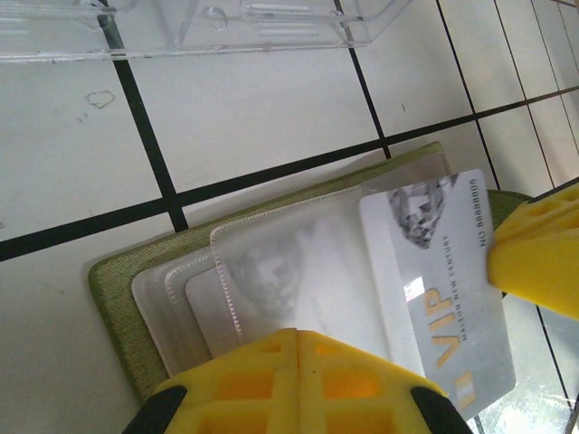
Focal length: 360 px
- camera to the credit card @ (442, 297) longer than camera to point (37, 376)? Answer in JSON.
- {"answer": true}
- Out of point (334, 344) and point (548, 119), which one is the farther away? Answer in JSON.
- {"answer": "point (548, 119)"}
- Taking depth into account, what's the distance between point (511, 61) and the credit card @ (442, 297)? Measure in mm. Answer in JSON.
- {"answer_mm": 245}
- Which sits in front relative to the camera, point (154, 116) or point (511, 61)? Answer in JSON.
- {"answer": "point (154, 116)"}
